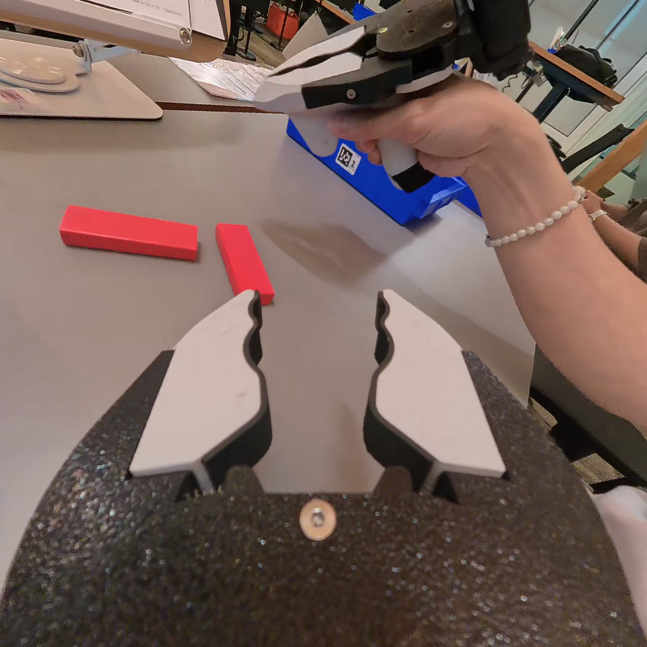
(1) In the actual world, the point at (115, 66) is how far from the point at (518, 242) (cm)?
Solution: Around 57.9 centimeters, point to point.
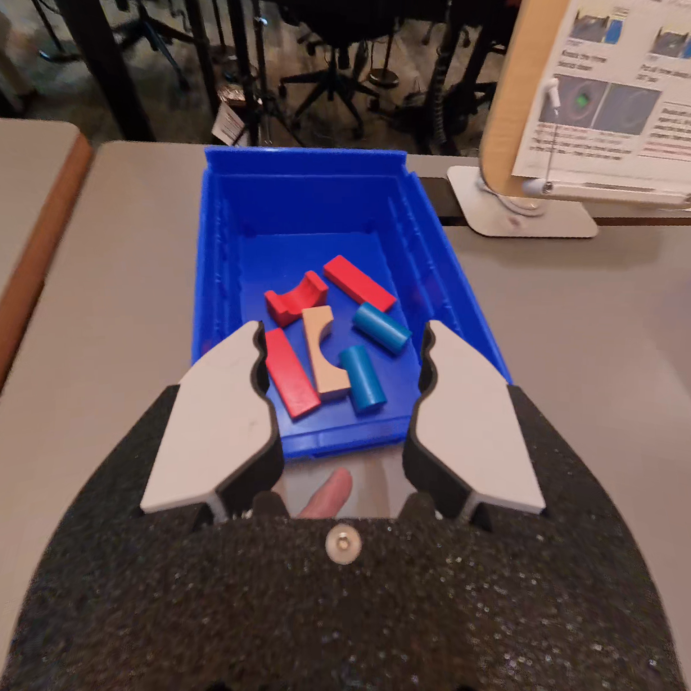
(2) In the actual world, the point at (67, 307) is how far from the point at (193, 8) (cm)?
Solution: Around 171.9 centimeters, point to point.
